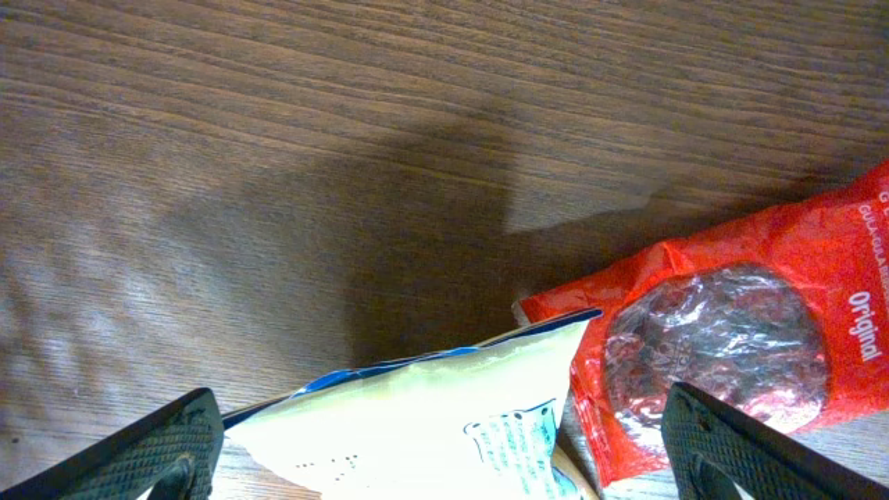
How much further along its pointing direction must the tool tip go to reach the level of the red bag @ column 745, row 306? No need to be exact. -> 0.06 meters
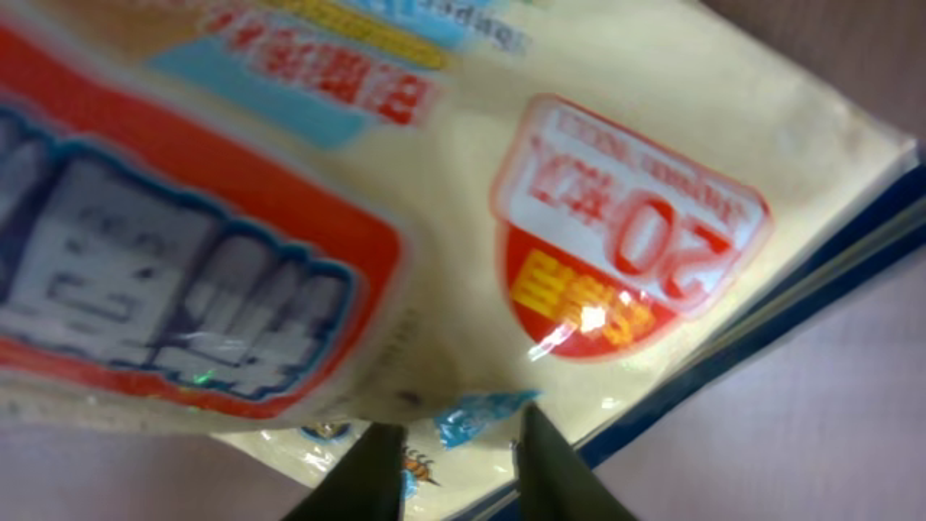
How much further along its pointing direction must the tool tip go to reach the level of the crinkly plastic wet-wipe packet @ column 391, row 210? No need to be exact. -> 0.01 meters
